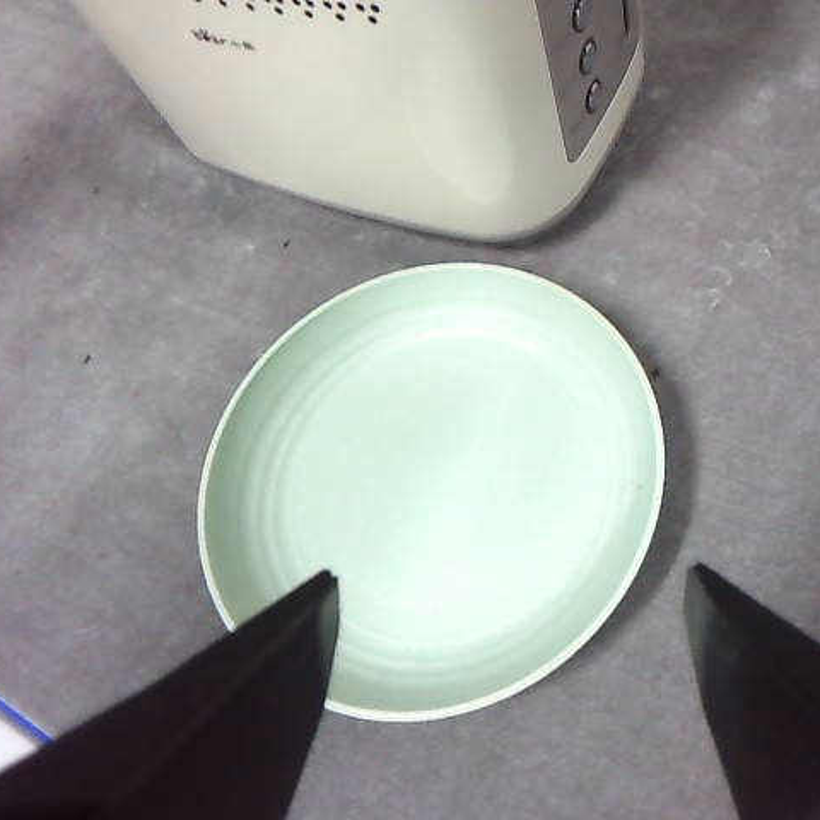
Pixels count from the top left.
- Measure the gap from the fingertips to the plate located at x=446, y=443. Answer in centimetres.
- 22.7 centimeters
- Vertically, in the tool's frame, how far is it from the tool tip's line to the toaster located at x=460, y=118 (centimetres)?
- up by 6.8 centimeters
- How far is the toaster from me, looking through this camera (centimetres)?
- 30.2 centimeters
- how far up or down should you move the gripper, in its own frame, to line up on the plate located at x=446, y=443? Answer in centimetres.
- down by 6.9 centimeters
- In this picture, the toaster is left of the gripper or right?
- left
